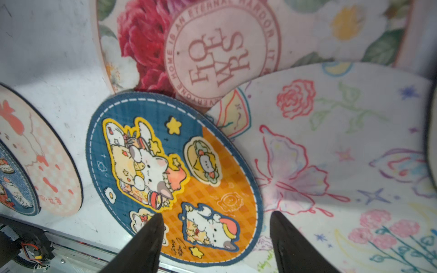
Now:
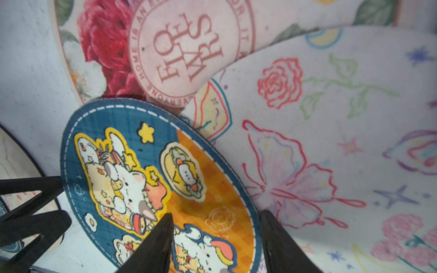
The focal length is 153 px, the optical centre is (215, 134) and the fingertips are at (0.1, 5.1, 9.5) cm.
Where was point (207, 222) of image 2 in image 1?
[219, 203]
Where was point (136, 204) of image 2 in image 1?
[155, 184]
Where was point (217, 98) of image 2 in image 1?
[241, 104]
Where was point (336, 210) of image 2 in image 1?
[326, 202]
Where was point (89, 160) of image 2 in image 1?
[115, 143]
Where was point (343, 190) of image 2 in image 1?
[333, 188]
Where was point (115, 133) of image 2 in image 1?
[144, 122]
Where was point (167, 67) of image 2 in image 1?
[198, 71]
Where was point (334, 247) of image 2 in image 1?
[320, 230]
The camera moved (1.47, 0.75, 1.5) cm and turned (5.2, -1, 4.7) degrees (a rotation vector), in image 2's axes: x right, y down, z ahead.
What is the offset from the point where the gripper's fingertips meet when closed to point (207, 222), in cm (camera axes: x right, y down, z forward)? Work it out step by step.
In image 1: (219, 203)
Lens distortion: small
Without the rotation = (219, 203) rotated by (-5.2, 1, -4.7) degrees = (228, 220)
Disparity in x = 228 - 207 = 21 px
Pixels from centre = 228 - 215 = 13 px
Depth = (focal length * move right - pixels from centre * move ahead) / disparity = (153 * 1.47 - 13 * 1.5) / 21 = (224.91 - 19.5) / 21 = 205.41 / 21 = 9.8 cm
Right of the camera ~ -0.5 cm
Down from the camera ~ 5.2 cm
From the fingertips = (right, down, depth) - fingertips = (-0.5, 5.2, 9.8) - (0.1, 5.1, 9.5) = (-0.6, 0.1, 0.3) cm
Between the fingers? yes
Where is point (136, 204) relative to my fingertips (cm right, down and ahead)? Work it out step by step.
In image 1: (155, 184)
Lens distortion: small
Without the rotation = (155, 184) rotated by (-5.2, 1, -4.7) degrees = (161, 204)
Disparity in x = 161 - 136 = 25 px
Pixels from centre = 161 - 215 = -54 px
Depth = (focal length * move right - pixels from centre * move ahead) / disparity = (153 * 1.47 - (-54) * 1.5) / 25 = (224.91 - (-81)) / 25 = 305.91 / 25 = 12.2 cm
Right of the camera ~ -6.3 cm
Down from the camera ~ 5.2 cm
From the fingertips = (right, down, depth) - fingertips = (-6.3, 5.2, 12.2) - (0.1, 5.1, 9.5) = (-6.4, 0.1, 2.7) cm
Between the fingers? no
